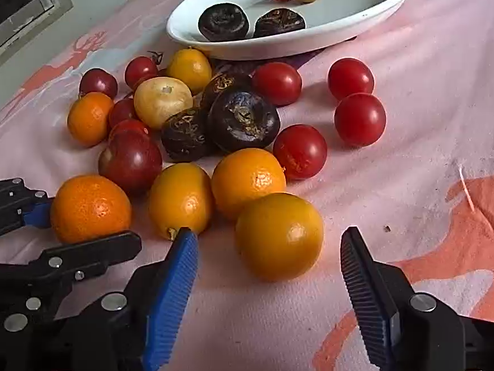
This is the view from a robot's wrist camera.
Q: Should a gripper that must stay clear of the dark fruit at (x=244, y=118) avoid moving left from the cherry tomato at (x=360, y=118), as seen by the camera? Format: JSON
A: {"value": "yes"}
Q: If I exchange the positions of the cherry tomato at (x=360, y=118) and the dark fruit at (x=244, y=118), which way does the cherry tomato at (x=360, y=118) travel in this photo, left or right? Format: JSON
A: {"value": "left"}
